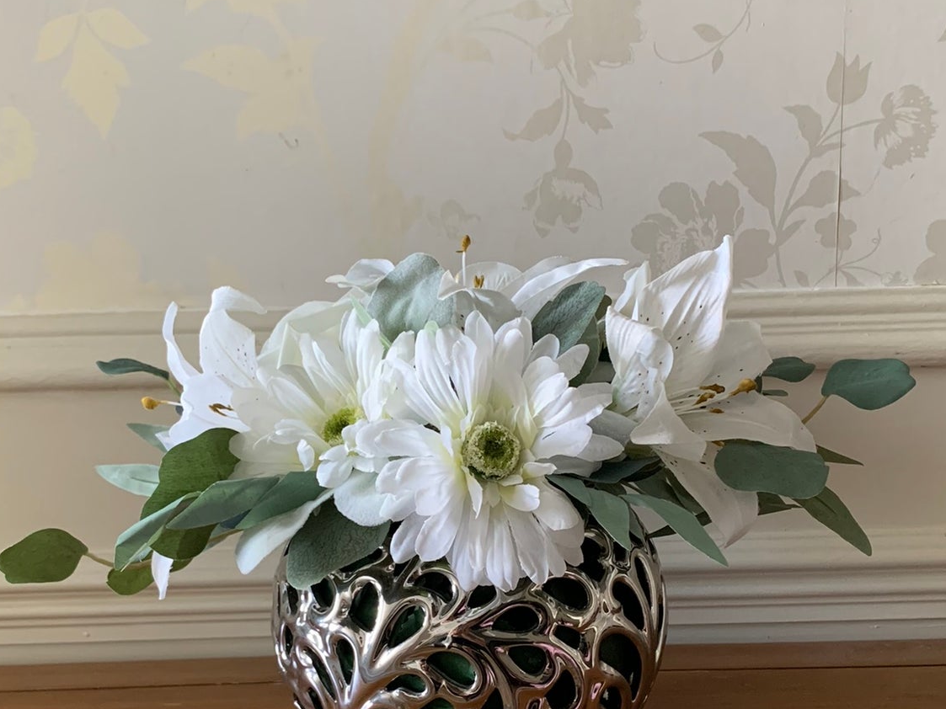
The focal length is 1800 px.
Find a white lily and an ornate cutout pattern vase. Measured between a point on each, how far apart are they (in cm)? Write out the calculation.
White lily: pixel (694, 380), depth ~ 85.2 cm
Ornate cutout pattern vase: pixel (473, 669), depth ~ 84.4 cm
Offset across the image ~ 17.1 cm
Depth offset = 85.2 - 84.4 = 0.8 cm
Total distance = sqrt(offset across the image**2 + depth offset**2) = sqrt(17.1**2 + 0.8**2) = 17.1 cm
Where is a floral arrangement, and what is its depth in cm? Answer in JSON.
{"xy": [473, 427], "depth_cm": 80.8}
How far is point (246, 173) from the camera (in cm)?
110.1
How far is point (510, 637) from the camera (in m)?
0.844
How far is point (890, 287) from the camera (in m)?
1.123
